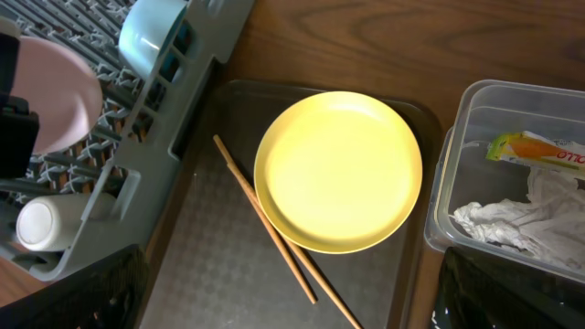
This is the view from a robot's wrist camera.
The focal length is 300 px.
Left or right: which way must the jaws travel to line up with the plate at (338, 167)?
right
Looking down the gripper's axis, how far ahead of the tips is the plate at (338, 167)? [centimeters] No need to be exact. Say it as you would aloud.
twenty-four centimetres
